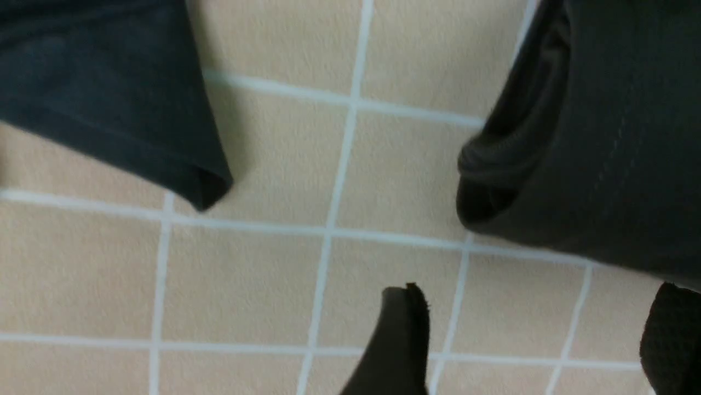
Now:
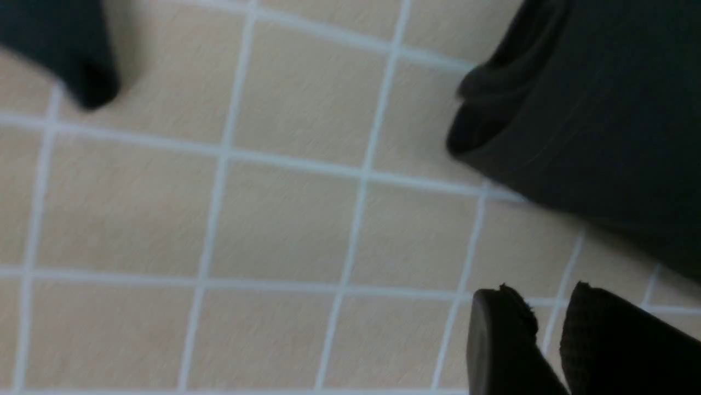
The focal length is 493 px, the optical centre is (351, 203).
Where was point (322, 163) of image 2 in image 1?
[425, 237]
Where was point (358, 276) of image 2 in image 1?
[457, 341]
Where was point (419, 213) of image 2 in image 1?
[524, 280]
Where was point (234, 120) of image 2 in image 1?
[339, 202]
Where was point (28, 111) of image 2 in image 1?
[150, 206]
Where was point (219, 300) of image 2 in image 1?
[323, 365]
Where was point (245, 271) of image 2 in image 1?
[347, 339]
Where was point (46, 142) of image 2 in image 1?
[167, 233]
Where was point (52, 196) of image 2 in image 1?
[174, 279]
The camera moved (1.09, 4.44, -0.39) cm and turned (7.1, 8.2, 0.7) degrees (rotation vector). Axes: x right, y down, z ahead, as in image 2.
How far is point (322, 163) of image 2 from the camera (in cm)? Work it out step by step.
In image 1: (425, 237)
Lens distortion: small
With the camera's turn undone = (425, 237) rotated by (-7.1, -8.2, -0.7) degrees = (355, 298)
Shift in y = 298 - 163 = 135 px
Pixels from centre = 298 - 203 = 95 px
Depth = (focal length · move down - pixels from centre · move ahead) / shift = (493 · 4.44 - 95 · (-0.39)) / 135 = (2188.92 - (-37.05)) / 135 = 2225.97 / 135 = 16.5 cm
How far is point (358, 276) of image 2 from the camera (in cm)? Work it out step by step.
In image 1: (457, 341)
Lens distortion: small
With the camera's turn undone = (457, 341) rotated by (-7.1, -8.2, -0.7) degrees = (390, 405)
Shift in y = 405 - 276 = 129 px
Pixels from centre = 405 - 203 = 202 px
Depth = (focal length · move down - pixels from centre · move ahead) / shift = (493 · 4.44 - 202 · (-0.39)) / 129 = (2188.92 - (-78.78)) / 129 = 2267.7 / 129 = 17.6 cm
